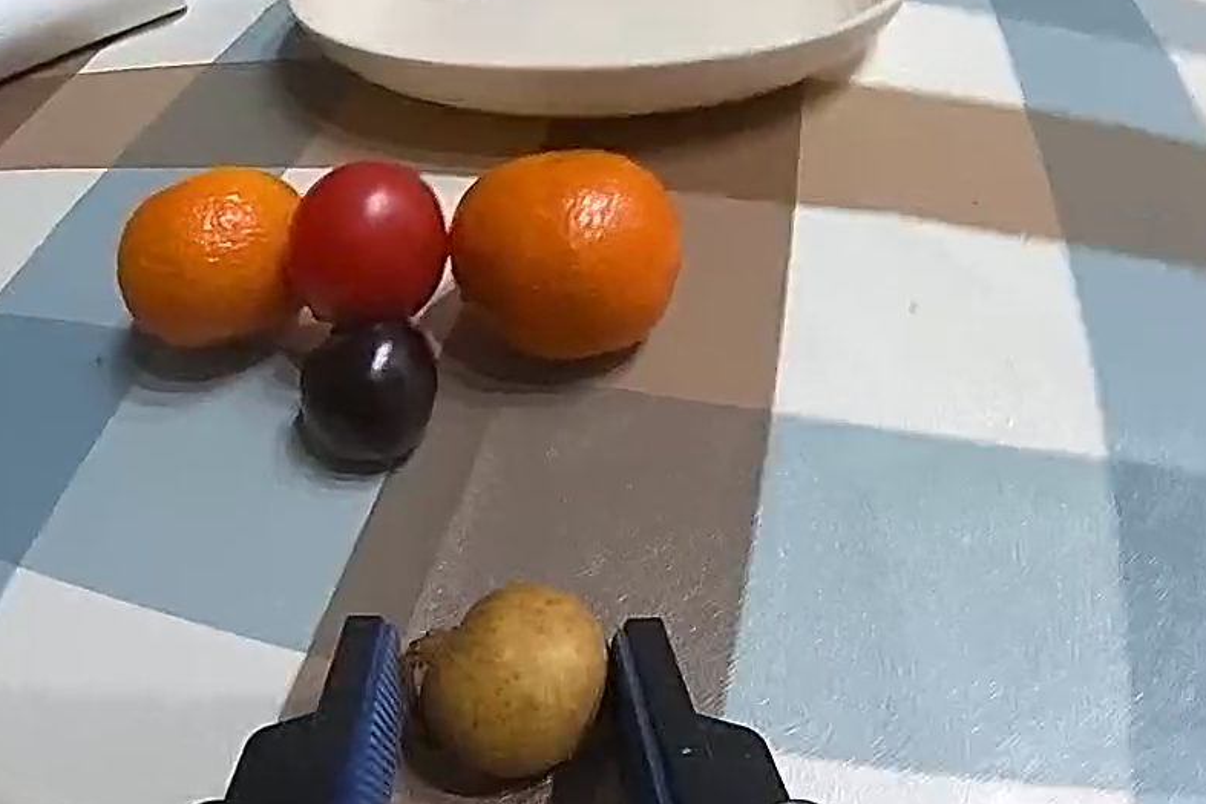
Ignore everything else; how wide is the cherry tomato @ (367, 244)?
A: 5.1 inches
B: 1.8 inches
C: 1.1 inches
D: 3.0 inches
C
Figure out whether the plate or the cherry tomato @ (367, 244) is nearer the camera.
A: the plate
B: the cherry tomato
B
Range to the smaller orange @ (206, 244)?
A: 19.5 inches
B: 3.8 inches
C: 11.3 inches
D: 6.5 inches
D
